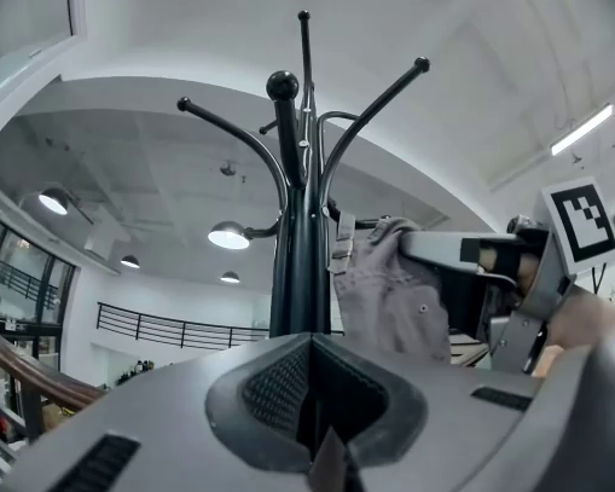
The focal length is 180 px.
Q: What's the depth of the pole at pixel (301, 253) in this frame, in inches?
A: 6.6in
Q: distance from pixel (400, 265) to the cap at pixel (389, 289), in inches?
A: 1.1in
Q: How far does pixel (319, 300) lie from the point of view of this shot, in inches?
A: 6.0in
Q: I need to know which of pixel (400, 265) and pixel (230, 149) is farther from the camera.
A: Pixel (230, 149)
